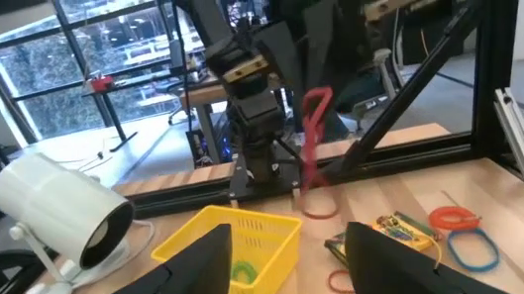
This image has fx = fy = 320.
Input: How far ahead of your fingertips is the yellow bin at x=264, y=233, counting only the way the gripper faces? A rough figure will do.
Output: 10 in or so.
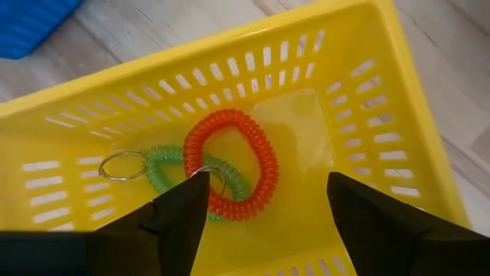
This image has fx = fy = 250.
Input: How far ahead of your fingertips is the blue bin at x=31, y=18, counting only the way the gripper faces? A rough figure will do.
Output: 2 in or so.
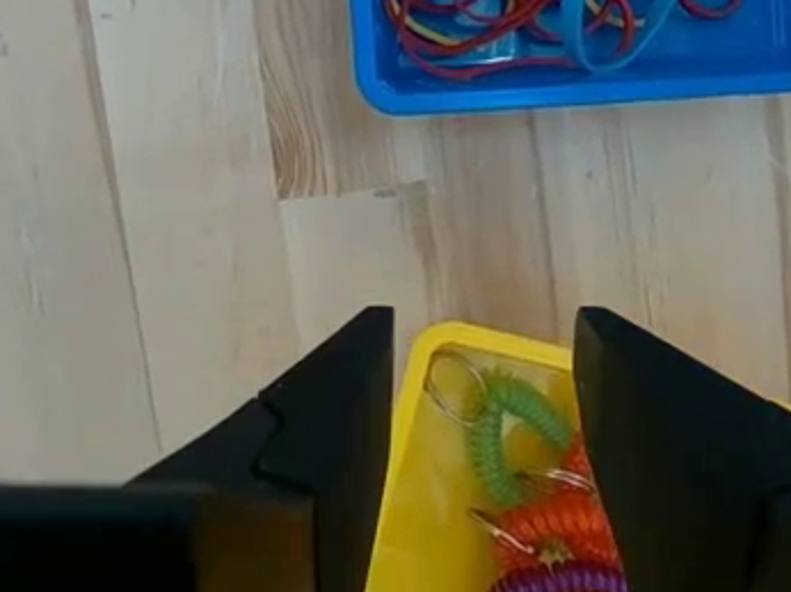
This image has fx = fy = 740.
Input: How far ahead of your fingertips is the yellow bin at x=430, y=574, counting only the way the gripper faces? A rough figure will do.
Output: 3 in or so.
